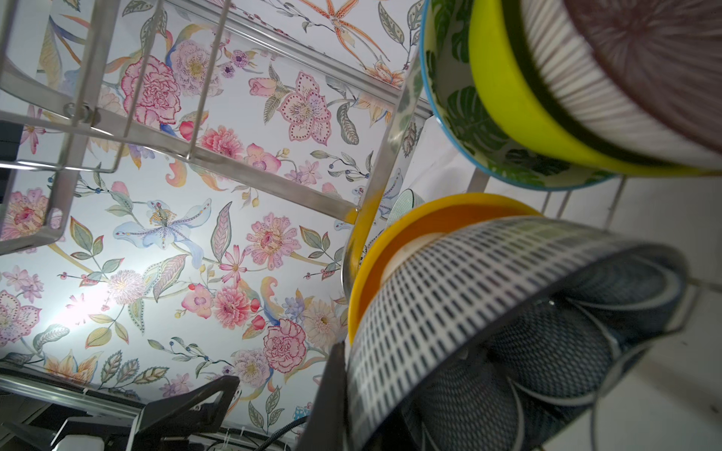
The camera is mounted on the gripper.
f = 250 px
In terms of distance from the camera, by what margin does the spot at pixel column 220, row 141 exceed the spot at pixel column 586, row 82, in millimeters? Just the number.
614

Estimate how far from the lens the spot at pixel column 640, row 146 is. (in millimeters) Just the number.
67

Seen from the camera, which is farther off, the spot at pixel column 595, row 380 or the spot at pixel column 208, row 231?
spot at pixel column 208, row 231

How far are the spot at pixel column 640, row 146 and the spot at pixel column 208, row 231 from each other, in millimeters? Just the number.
794

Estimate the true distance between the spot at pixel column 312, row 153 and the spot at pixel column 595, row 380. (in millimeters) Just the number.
670

